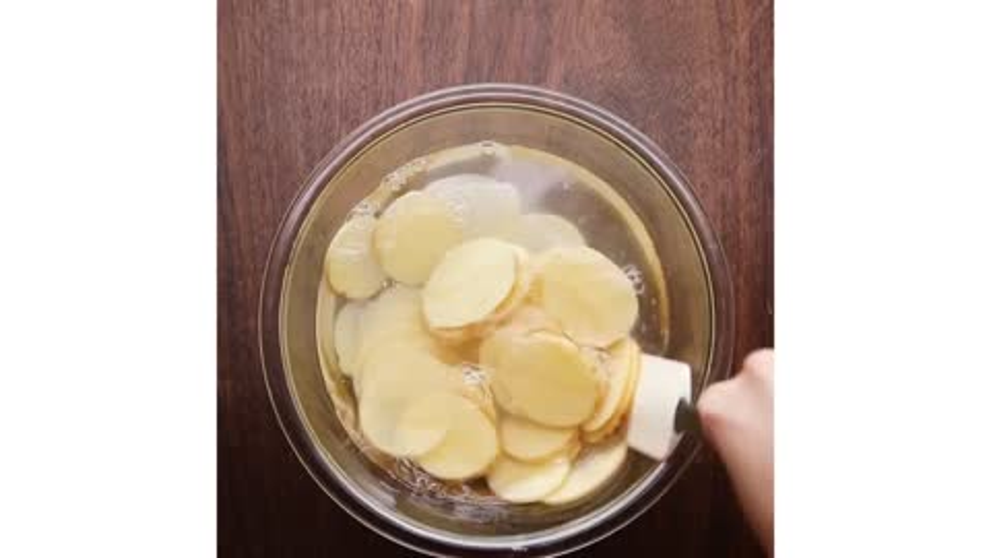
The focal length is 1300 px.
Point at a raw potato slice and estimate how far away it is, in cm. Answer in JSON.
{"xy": [544, 379], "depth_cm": 66.1}
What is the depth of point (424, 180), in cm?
69.1
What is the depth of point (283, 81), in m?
0.70
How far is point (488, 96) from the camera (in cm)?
68.3
